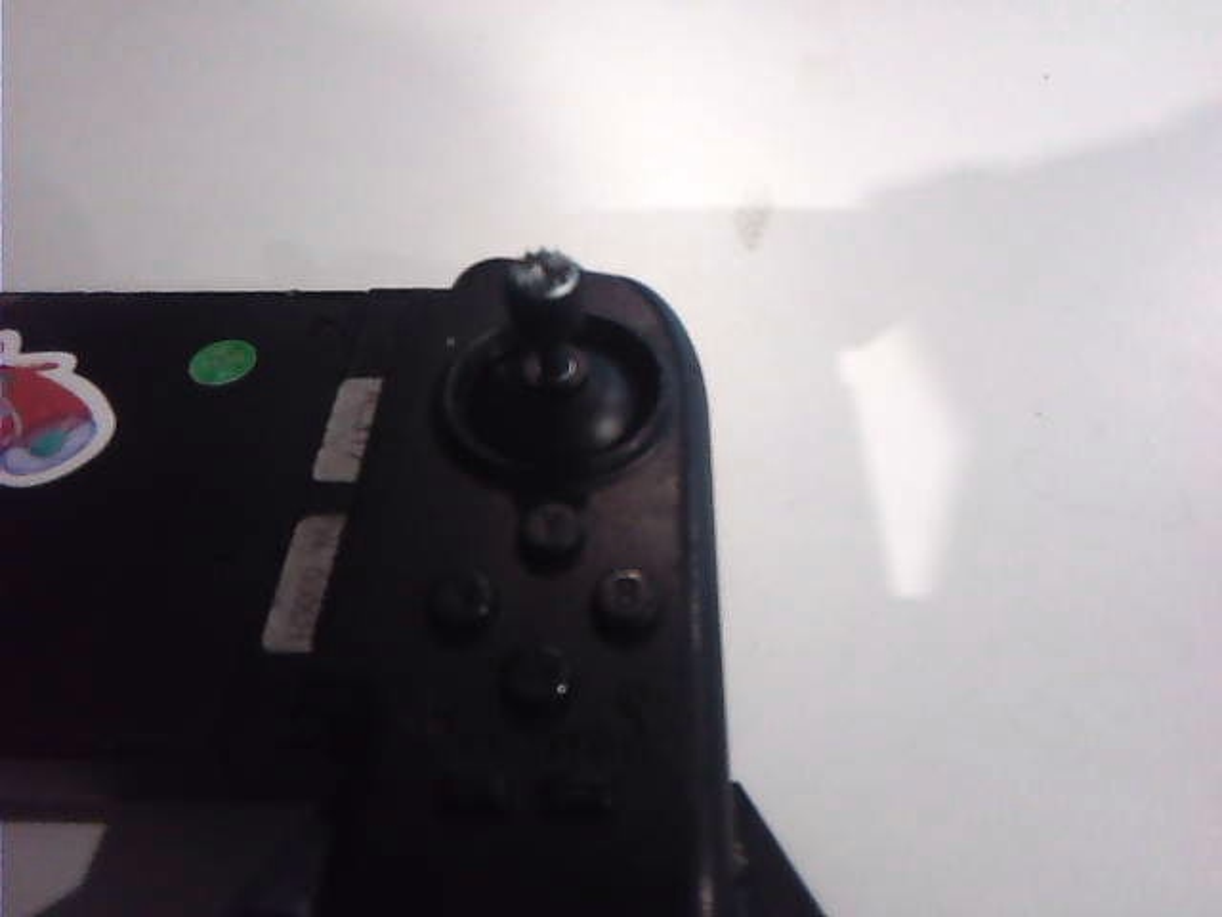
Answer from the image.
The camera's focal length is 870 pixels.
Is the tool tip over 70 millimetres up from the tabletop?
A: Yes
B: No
B: No
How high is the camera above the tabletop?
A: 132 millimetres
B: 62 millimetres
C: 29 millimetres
A: 132 millimetres
